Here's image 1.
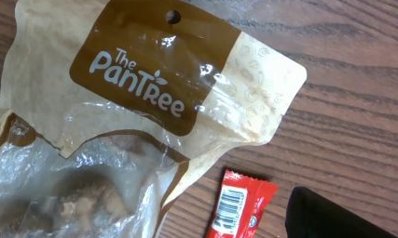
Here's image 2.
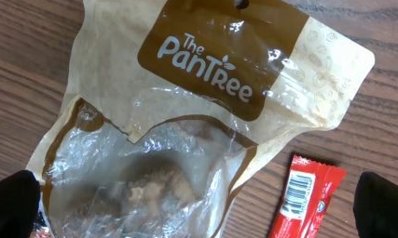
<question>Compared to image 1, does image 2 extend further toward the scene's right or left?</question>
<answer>Left.</answer>
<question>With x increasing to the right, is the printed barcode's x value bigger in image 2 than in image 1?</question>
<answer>Yes.</answer>
